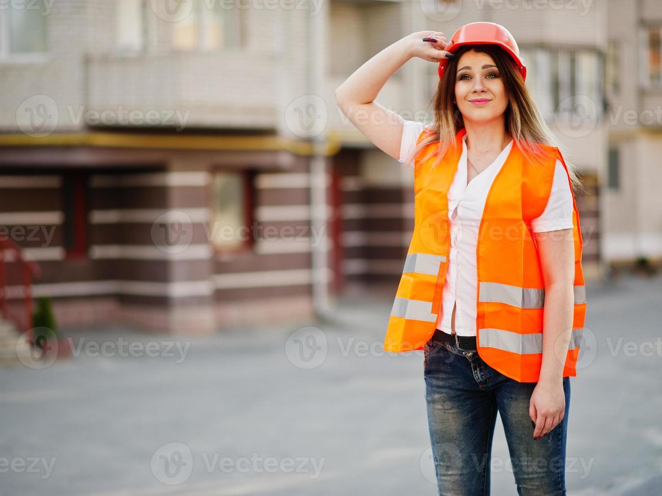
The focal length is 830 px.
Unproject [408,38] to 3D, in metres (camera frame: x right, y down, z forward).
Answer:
(0.30, -0.82, 3.22)

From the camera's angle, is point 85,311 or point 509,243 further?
point 85,311

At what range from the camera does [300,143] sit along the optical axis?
15.9 metres

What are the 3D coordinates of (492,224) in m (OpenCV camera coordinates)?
(0.57, -0.08, 2.92)

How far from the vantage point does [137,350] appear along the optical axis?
1294 centimetres

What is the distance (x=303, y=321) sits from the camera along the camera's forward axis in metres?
15.8

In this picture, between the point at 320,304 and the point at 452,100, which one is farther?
the point at 320,304

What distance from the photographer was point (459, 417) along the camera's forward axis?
3035 millimetres

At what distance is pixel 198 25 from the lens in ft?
46.8

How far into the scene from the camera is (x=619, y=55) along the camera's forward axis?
84.3 ft

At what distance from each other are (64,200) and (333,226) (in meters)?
7.13

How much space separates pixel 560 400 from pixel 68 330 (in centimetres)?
1259

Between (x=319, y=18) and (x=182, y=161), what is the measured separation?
427 cm

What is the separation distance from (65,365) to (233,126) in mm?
4864

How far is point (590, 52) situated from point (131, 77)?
12949mm

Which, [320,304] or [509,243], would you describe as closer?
[509,243]

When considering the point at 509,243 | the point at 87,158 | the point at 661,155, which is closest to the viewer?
the point at 509,243

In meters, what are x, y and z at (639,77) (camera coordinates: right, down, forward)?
(9.59, -5.29, 25.56)

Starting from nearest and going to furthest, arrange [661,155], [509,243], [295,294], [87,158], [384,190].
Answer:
[509,243], [87,158], [295,294], [384,190], [661,155]

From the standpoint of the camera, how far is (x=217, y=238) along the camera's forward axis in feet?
50.3

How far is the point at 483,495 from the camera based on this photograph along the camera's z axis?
10.2 ft

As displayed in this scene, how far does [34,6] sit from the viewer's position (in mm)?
13770

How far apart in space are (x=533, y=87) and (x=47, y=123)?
12548 mm
